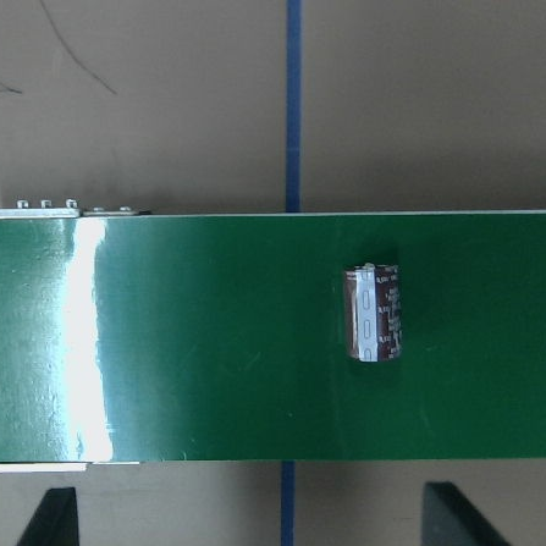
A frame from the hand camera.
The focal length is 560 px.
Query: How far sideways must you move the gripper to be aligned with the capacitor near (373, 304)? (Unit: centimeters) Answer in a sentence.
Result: Centering the tool tip on the capacitor near (373, 304) calls for a sideways translation of 8.5 centimeters right.
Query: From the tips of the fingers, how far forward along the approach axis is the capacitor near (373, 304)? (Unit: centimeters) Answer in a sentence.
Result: The capacitor near (373, 304) lies ahead of the gripper tips, along the gripper axis, by 16.4 centimeters.
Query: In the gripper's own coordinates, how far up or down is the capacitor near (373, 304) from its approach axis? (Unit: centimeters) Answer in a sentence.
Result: The up/down move of the end effector in its own frame that lines it up with the capacitor near (373, 304) is 3.5 centimeters up.
